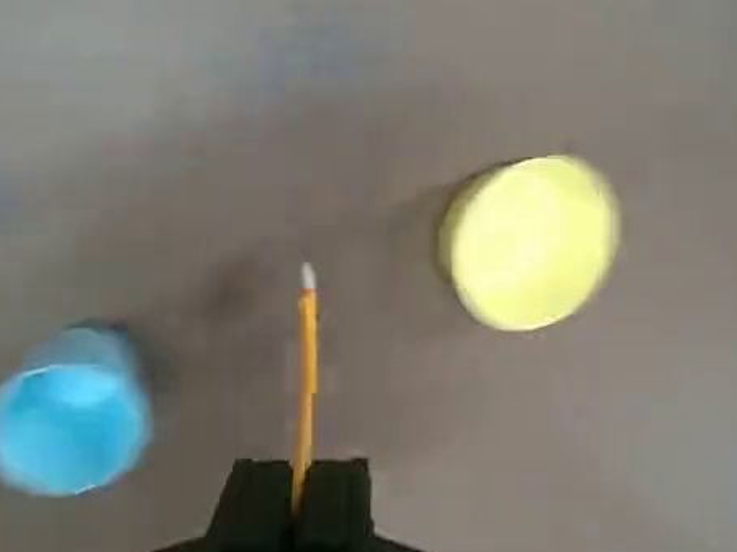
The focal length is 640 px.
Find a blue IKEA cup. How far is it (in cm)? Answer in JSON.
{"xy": [64, 428], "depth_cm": 38.5}
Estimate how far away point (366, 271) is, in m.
0.440
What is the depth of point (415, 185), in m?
0.432
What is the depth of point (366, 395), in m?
0.472
